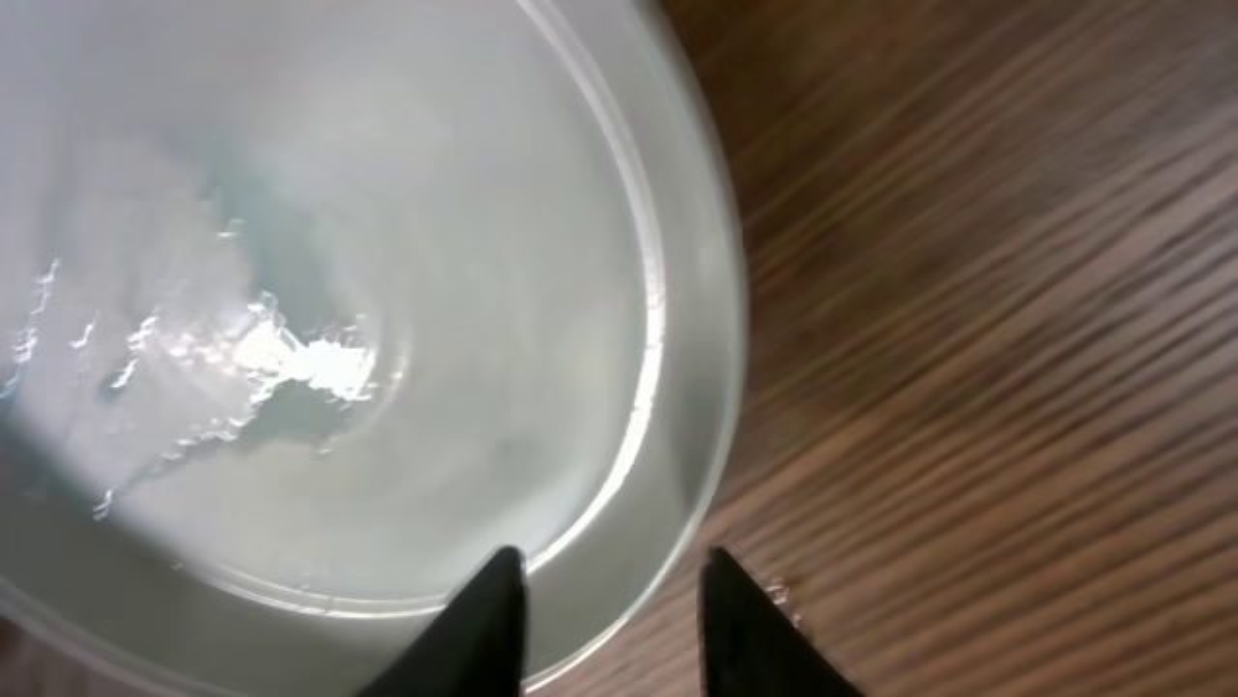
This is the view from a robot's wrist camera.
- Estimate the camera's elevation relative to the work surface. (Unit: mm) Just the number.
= 115
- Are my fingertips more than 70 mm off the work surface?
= no
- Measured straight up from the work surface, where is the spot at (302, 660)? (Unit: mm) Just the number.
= 18
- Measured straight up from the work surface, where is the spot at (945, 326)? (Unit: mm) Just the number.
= 0
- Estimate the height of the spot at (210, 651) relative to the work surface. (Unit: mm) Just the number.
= 21
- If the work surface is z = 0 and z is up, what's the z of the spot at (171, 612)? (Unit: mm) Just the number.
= 18
